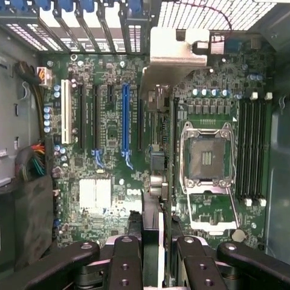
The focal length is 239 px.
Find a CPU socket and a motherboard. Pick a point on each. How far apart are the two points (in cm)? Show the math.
CPU socket: at (206, 159), depth ≈ 33.9 cm
Motherboard: at (100, 187), depth ≈ 33.7 cm
Gap in the image plane ≈ 15.5 cm
Depth gap = 33.9 − 33.7 = 0.2 cm
Straight-line distance = √(gap in the image plane² + depth gap²) = √(15.5² + 0.2²) = 15.5 cm
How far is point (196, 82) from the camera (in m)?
0.331
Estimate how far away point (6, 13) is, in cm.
21.7
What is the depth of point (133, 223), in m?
0.135
